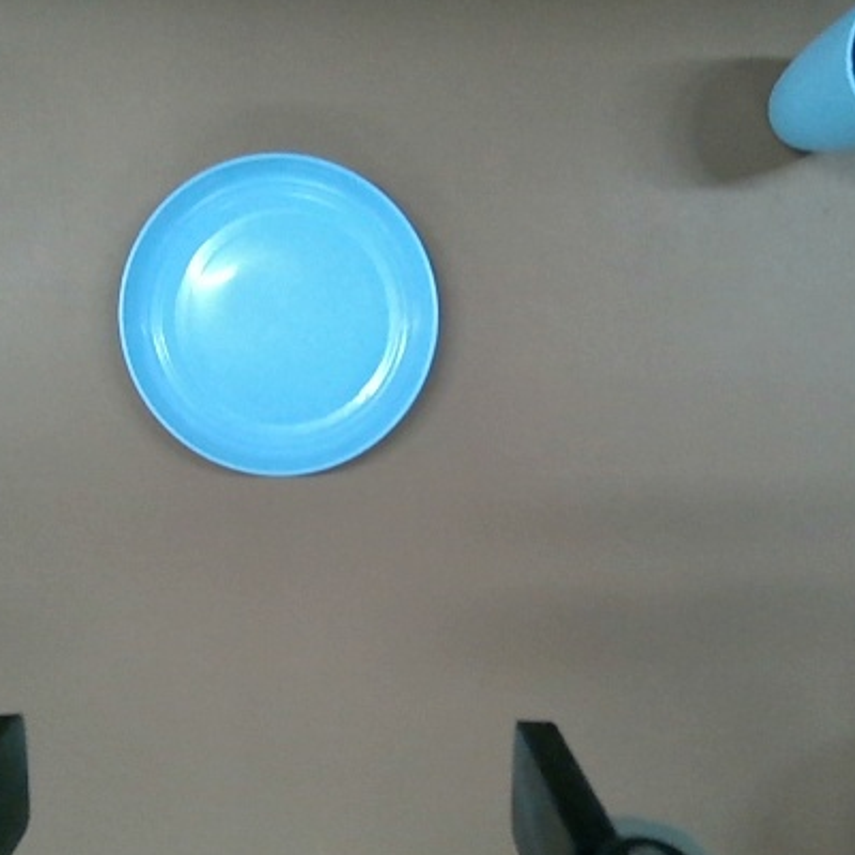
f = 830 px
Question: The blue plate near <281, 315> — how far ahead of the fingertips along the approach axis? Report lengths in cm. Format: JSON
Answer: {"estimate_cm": 38.2}

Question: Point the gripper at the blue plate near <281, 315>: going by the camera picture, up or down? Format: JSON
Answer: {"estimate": "up"}

